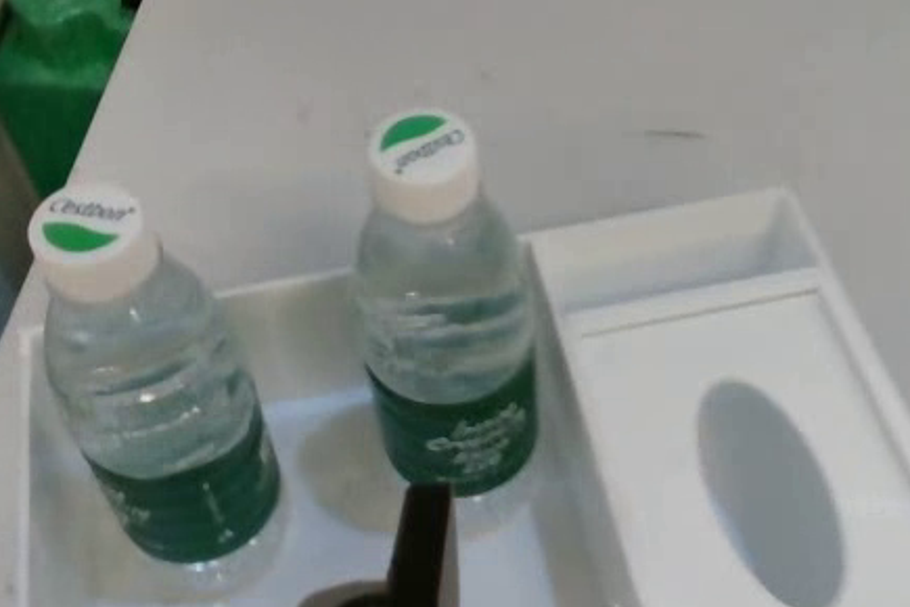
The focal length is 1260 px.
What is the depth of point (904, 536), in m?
0.406
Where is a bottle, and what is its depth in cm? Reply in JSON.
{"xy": [440, 271], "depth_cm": 38.5}
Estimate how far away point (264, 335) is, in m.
0.491
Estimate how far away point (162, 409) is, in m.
0.384
